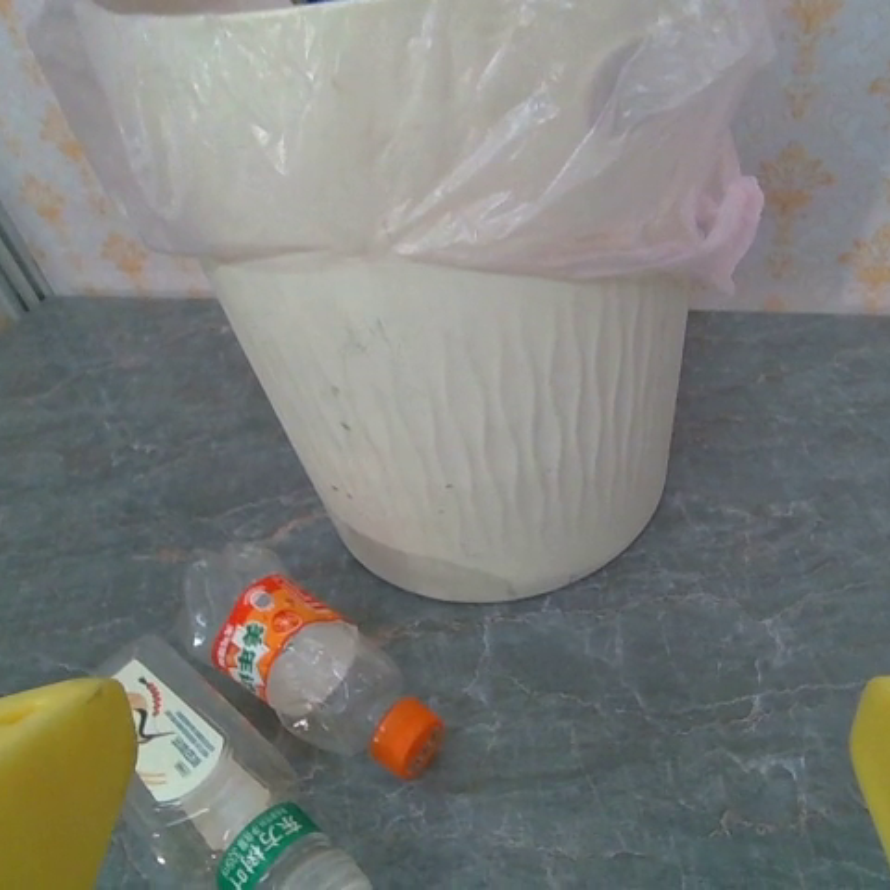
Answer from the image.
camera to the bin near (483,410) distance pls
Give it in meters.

0.285 m

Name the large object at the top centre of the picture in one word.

Bin

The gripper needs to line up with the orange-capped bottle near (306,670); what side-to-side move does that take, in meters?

left: 0.082 m

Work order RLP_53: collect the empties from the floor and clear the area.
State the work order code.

The work order code is RLP_53.

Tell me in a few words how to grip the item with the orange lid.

Gently around the middle, without crushing it.

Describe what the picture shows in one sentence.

Two clear plastic bottles lie on a grey marbled surface in front of a cream bin lined with a thin pinkish plastic bag, with yellow gripper tips at the edges.

